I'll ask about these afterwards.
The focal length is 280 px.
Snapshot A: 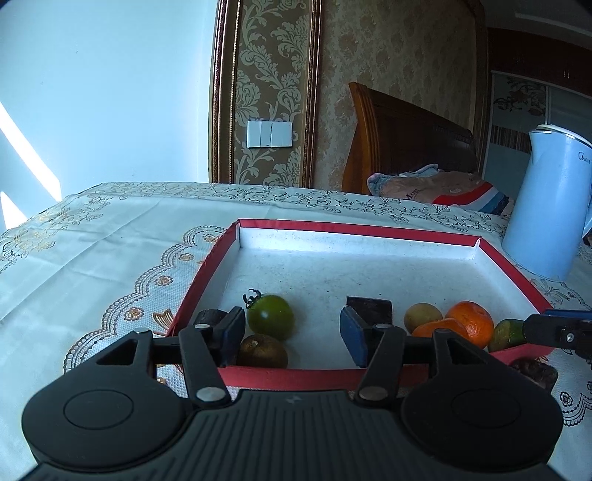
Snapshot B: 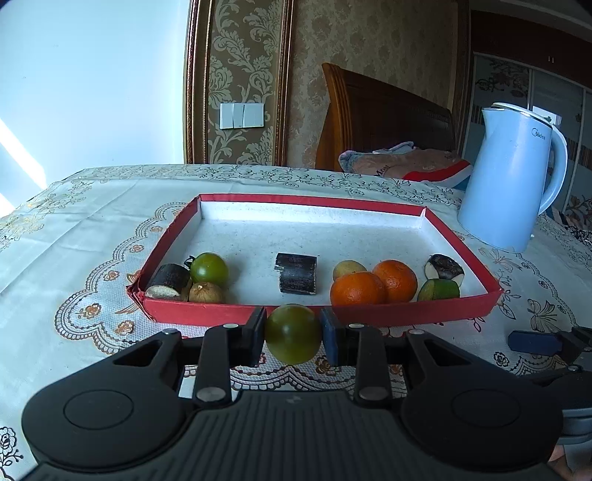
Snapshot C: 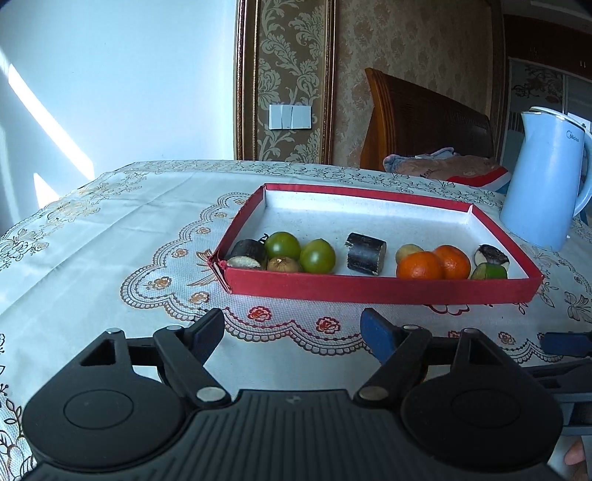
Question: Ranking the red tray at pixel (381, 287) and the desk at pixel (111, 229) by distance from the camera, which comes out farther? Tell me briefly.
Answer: the desk

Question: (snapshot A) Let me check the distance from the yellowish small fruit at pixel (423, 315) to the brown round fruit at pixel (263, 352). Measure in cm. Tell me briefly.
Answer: approx 11.7cm

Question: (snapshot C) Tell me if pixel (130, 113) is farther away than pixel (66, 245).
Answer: Yes

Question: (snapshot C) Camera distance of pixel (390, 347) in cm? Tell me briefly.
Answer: Maybe 9.8cm.

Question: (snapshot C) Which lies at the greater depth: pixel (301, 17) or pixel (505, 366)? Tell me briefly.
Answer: The more distant is pixel (301, 17).

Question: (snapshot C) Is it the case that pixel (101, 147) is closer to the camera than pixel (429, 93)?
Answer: Yes

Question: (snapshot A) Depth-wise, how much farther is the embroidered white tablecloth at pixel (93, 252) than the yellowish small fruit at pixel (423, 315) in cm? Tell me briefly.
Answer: Something like 9.3cm.

